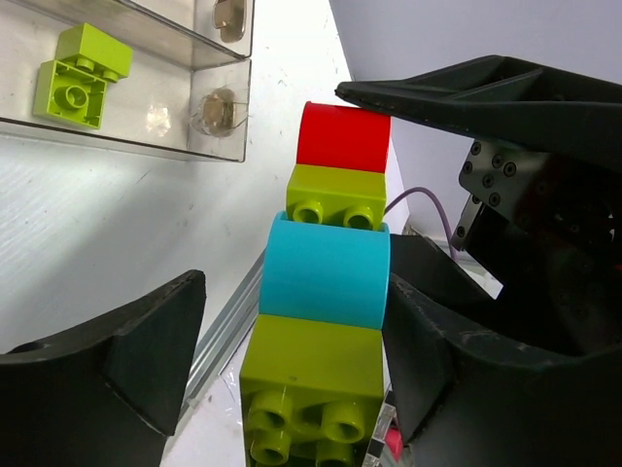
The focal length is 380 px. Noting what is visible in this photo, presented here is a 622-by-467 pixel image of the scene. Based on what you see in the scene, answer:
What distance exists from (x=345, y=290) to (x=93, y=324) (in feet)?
0.203

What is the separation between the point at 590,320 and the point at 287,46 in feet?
1.307

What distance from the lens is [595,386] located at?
4.2cm

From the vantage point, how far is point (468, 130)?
12.7cm

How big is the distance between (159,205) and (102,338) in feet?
0.830

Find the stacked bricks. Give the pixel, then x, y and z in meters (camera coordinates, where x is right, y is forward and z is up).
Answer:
(327,292), at (0.006, 0.097, -0.014)

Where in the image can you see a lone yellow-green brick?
(78,76)

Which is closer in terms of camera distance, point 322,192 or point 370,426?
point 370,426

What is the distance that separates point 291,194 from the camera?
0.121 m

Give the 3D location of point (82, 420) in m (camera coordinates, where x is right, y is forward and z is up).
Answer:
(-0.040, 0.068, -0.033)

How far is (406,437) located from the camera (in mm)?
106

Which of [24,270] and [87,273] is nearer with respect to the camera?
[24,270]

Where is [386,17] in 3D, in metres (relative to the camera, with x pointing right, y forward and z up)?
(0.114, 0.522, 0.302)

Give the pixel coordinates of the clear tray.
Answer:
(117,136)

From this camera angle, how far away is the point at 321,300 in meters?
0.097

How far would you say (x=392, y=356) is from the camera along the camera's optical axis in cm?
12.3

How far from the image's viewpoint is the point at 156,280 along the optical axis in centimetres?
32.2

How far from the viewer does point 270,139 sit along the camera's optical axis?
0.422 meters
